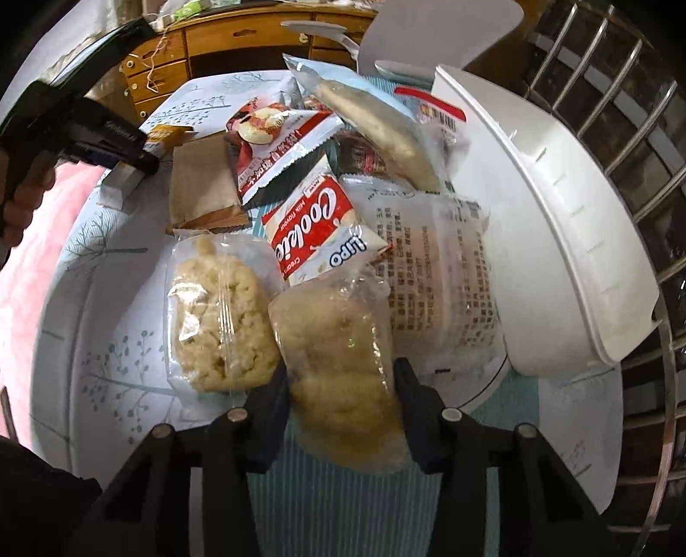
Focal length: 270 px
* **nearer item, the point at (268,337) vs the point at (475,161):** The point at (268,337).
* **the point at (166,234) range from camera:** 7.1 inches.
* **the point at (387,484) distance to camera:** 4.8 inches.
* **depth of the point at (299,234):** 6.2 inches.
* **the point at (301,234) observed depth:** 6.1 inches.
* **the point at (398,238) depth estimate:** 5.5 inches.
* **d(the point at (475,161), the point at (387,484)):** 9.9 inches.
